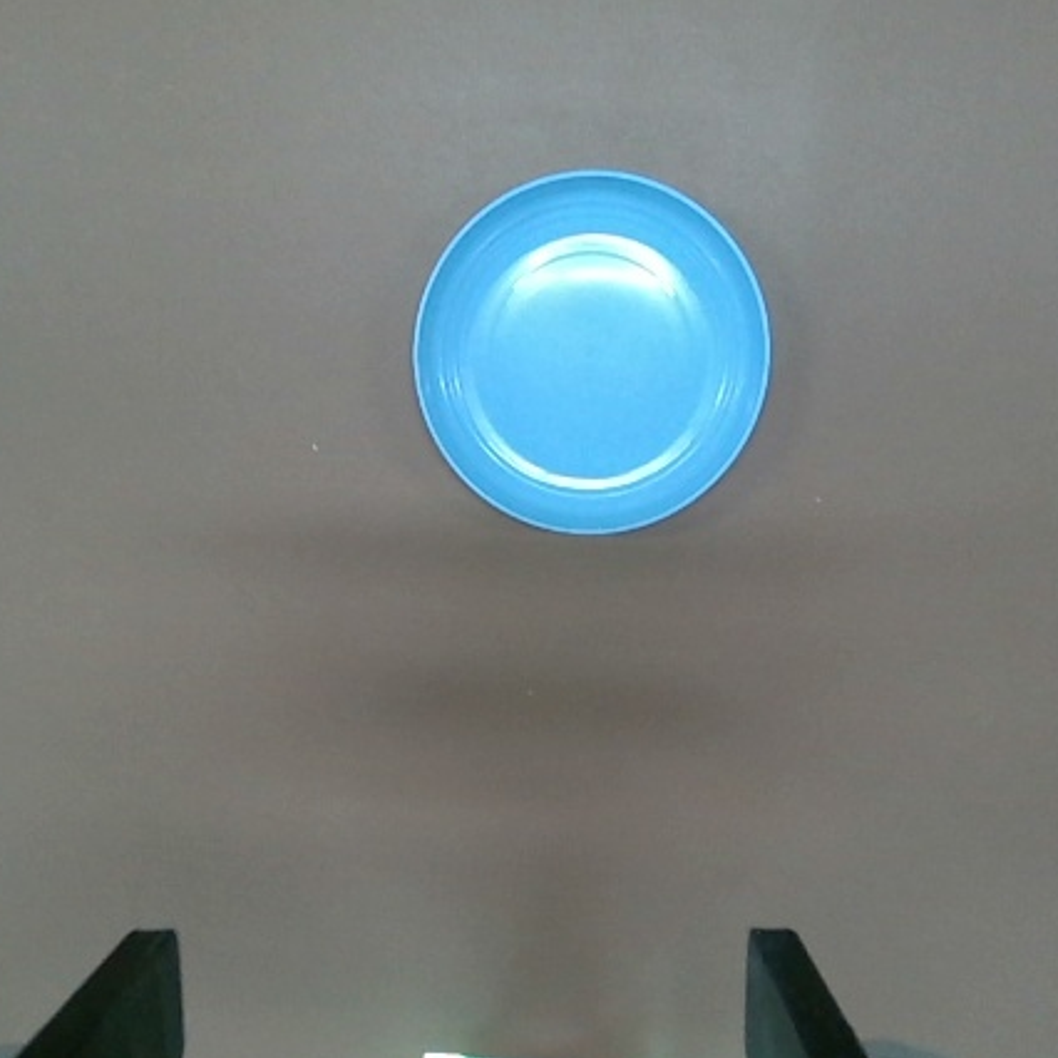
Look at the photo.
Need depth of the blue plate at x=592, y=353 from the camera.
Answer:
55.1cm
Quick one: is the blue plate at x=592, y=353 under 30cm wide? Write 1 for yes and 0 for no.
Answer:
1
